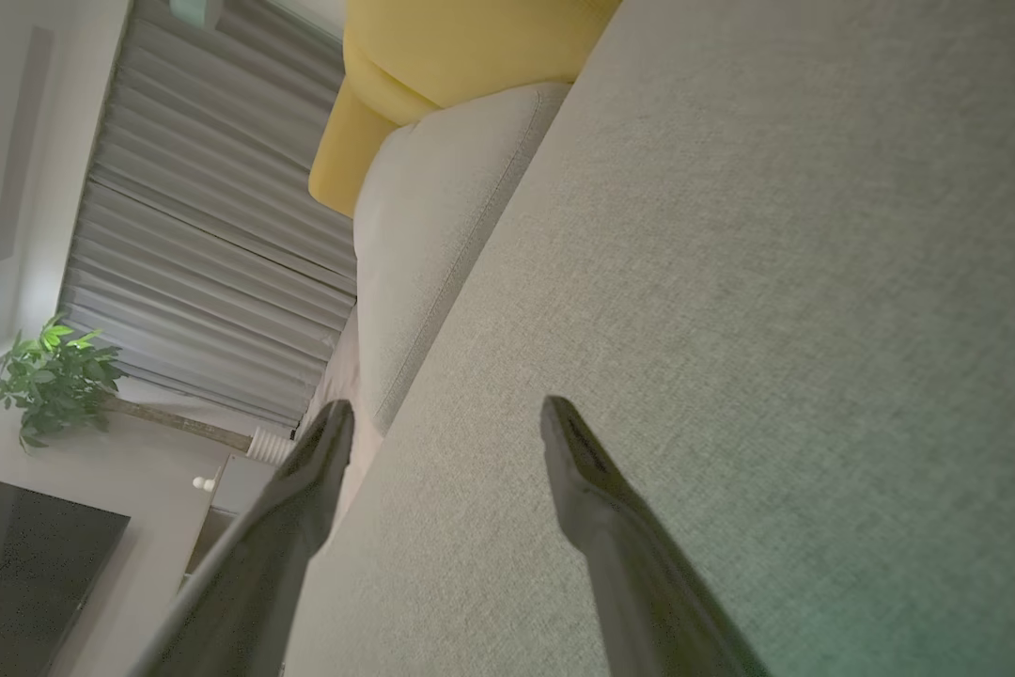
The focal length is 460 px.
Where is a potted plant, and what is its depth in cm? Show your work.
Pixel: (54, 377)
Edges: (36, 446), (76, 332)
Span in the image = √((76 − 36)² + (446 − 332)²) = 121 px
Real span ≈ 77.7 cm
Depth = focal length × real span ÷ span in the image = 460 × 77.7 ÷ 121 = 295.4 cm
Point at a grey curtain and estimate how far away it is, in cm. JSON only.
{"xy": [214, 255], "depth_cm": 350.5}
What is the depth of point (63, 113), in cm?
290.7
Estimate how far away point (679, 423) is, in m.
0.160
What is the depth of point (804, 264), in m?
0.141
